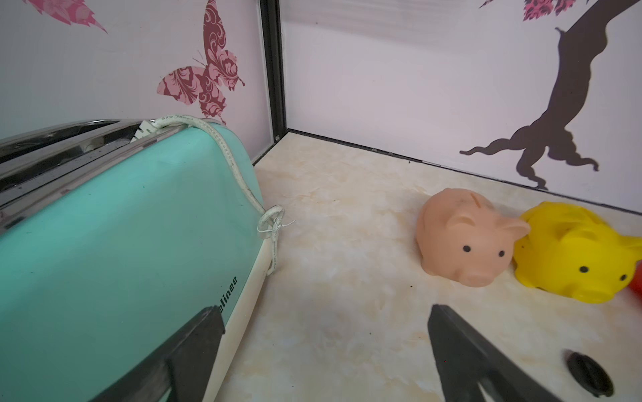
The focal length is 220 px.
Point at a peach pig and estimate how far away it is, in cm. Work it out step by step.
Position in the image: (464, 237)
Edges: (441, 276), (487, 199)
Size in pixels = √((487 - 441)² + (276 - 199)²) = 90 px
Physical size ≈ 10.5 cm
Distance from the camera = focal length · physical size / size in pixels = 220 · 10.5 / 90 = 25.7 cm
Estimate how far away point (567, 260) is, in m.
0.254
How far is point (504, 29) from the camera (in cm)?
39.0
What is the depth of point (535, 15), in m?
0.370
